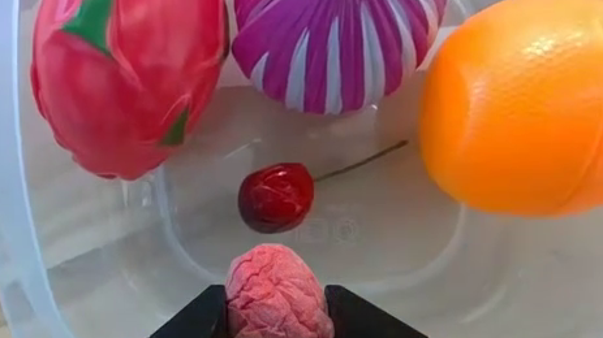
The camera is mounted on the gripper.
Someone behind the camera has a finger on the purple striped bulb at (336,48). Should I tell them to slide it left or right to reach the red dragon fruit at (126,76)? Left
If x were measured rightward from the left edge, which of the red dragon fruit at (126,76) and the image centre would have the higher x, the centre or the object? The centre
